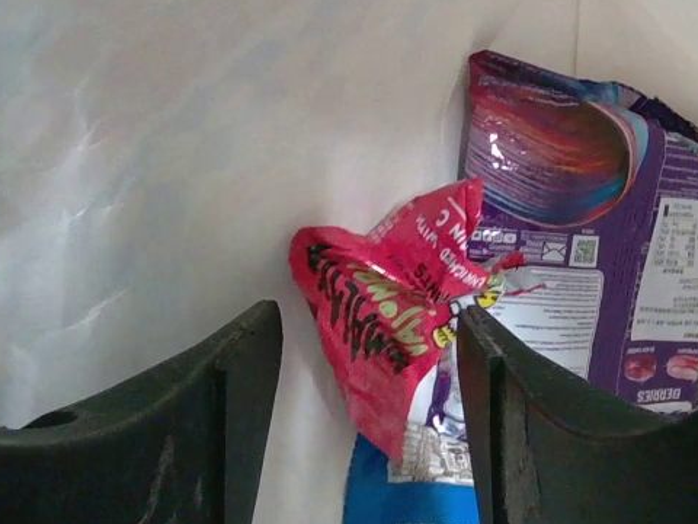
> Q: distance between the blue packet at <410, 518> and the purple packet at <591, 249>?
11.7 cm
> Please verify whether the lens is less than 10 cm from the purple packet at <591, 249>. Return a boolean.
false
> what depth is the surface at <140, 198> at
15.6 cm
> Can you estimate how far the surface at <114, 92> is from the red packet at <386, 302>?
8.8 cm
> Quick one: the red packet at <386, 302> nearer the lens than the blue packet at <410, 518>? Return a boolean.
true
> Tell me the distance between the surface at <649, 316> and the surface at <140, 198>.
19.8 cm
